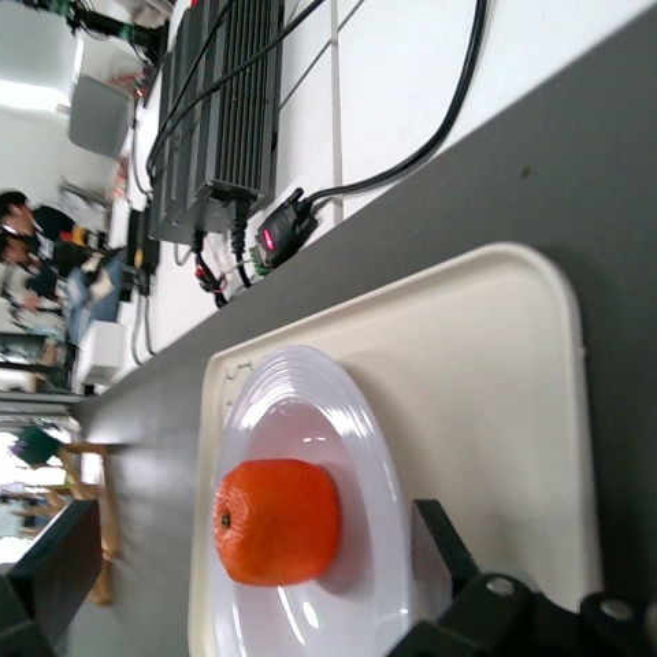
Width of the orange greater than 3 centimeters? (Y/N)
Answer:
Y.
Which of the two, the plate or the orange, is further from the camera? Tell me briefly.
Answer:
The plate is deeper.
